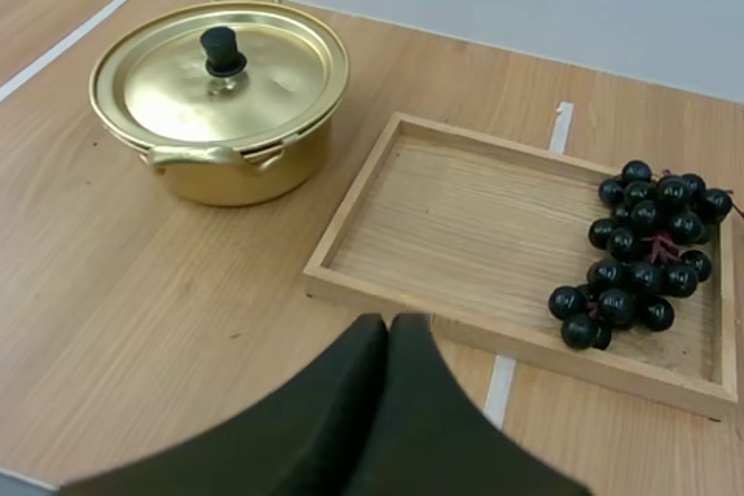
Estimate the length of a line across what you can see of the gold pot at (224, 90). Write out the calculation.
Real size ≈ 16.4 cm
Edges: (157, 20), (314, 170)
Size in the image = √((314 − 157)² + (170 − 20)²) = 217 px
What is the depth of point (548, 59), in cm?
56.9
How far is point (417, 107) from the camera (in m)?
0.511
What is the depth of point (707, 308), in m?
0.385
